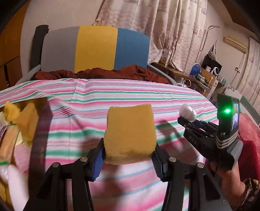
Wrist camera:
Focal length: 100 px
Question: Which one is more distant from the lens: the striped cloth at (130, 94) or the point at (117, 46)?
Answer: point at (117, 46)

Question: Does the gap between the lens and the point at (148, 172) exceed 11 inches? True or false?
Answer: False.

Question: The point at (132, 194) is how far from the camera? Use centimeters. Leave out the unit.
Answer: 12.3

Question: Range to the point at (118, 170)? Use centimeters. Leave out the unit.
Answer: 15.2

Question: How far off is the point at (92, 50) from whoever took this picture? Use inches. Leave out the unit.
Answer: 28.6

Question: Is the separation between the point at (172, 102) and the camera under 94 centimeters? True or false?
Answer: True.

